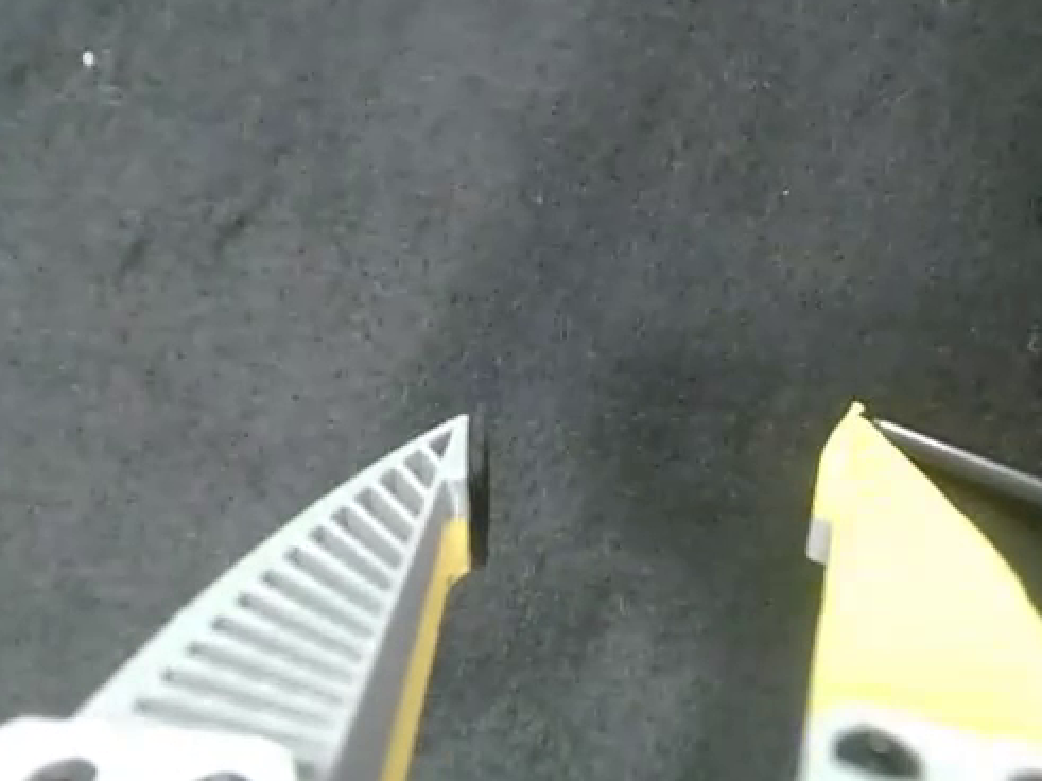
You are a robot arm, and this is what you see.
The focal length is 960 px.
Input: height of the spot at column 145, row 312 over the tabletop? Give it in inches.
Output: Approx. 0.0 inches
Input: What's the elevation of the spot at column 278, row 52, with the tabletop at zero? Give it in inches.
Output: Approx. 0.0 inches
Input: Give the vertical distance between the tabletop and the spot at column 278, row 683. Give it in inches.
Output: Approx. 3.0 inches
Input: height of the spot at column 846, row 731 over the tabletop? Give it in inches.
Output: Approx. 3.2 inches
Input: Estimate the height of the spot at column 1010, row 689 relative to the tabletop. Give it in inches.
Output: Approx. 3.0 inches
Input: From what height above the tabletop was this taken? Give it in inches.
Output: Approx. 6.1 inches
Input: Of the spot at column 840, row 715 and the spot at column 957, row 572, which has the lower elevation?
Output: The spot at column 957, row 572
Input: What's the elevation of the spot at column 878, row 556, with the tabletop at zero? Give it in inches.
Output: Approx. 2.2 inches
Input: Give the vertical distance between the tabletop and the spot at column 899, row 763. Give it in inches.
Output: Approx. 3.3 inches
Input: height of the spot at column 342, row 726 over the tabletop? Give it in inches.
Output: Approx. 3.1 inches
